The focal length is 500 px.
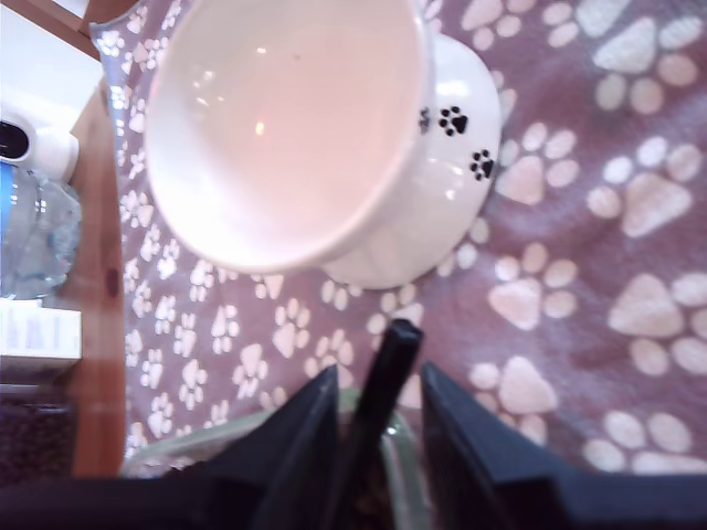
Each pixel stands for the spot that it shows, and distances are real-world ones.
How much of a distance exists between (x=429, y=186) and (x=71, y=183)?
60.3cm

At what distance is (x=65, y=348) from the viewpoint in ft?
1.64

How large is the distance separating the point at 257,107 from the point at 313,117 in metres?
0.03

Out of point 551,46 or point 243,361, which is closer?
point 551,46

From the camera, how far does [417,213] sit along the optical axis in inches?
7.59

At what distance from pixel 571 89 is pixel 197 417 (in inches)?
11.14

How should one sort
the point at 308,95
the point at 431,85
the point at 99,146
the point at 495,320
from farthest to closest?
the point at 99,146 > the point at 308,95 > the point at 495,320 > the point at 431,85

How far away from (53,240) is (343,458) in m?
0.55

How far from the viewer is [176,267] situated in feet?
1.26

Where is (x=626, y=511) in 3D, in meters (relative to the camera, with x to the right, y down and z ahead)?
(0.028, 0.025, 0.052)

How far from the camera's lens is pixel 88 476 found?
17.34 inches

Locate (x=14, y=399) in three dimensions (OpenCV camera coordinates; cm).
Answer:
(-32.0, 11.8, 46.3)

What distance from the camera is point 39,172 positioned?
1.948ft

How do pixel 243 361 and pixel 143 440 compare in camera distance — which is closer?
pixel 243 361

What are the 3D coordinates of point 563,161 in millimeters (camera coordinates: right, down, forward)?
(72, -39, 178)

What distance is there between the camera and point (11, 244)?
522mm

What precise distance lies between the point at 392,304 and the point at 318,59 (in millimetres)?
113

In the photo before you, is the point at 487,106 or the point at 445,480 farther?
the point at 487,106

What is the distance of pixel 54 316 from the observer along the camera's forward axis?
50.6 cm

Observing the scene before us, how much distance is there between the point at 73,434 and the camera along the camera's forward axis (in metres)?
0.48

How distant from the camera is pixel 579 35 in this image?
0.598 feet

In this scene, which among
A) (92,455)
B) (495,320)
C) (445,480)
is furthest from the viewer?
(92,455)

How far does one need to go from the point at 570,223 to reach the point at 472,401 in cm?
9.3
